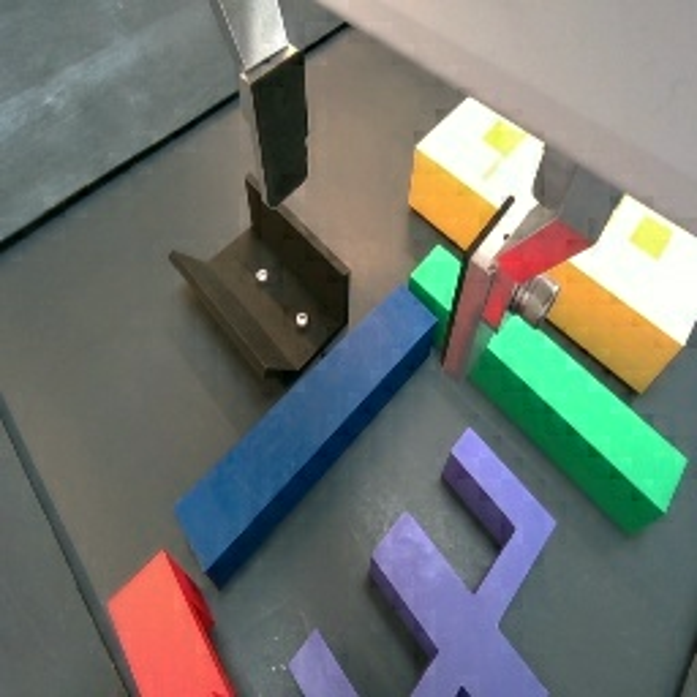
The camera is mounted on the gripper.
am i right that pixel (524, 257) is further from camera than pixel (284, 477)
Reply YES or NO. Answer: NO.
Pixel (23, 608) — depth? Answer in a sentence. Answer: Along the camera's viewing axis, pixel (23, 608) is 243 millimetres out.
Of the two, pixel (93, 69) and pixel (249, 671), which is closest to the camera? Answer in a sentence. Answer: Looking at pixel (93, 69) and pixel (249, 671), the camera sits closer to pixel (249, 671).
How far from the camera would you say pixel (281, 556) is? Answer in a sentence. Answer: Looking through the camera, pixel (281, 556) is about 274 millimetres away.
Is pixel (630, 352) less than 190 millimetres away from where the picture was taken? Reply YES or NO. Answer: NO.
